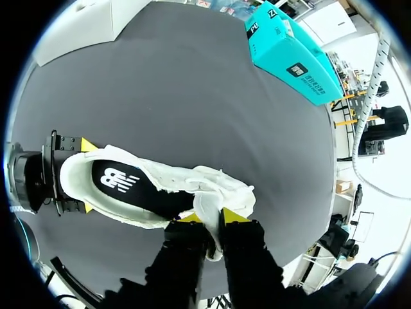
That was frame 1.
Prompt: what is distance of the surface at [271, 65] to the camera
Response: Roughly 0.300 m.

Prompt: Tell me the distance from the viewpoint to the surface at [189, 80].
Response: 0.238 m or so.

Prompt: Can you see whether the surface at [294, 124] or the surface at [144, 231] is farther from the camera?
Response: The surface at [294, 124], it's more distant.

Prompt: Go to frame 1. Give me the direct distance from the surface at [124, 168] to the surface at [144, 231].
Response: Straight line: 0.124 m.

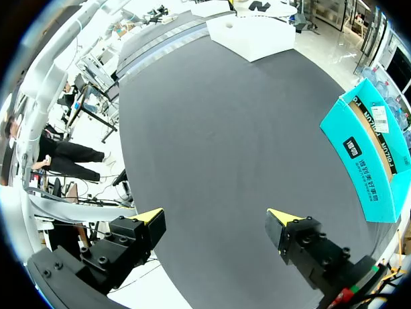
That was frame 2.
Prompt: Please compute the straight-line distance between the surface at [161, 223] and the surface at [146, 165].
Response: Estimated: 0.418 m.

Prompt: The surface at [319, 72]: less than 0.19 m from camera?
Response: No

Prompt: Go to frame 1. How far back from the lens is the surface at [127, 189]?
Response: The camera is 0.158 m from the surface at [127, 189].

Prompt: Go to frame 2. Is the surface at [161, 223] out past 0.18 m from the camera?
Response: No

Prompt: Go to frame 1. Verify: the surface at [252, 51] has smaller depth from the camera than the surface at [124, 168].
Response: No

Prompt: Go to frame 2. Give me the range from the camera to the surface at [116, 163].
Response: I'd say 1.597 m.

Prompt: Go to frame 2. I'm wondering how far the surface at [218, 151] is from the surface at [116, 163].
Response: 1.706 m or so.

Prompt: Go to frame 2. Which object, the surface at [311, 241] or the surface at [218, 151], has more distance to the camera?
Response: The farther one is the surface at [218, 151].

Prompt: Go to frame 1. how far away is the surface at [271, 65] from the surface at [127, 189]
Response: ~0.451 m

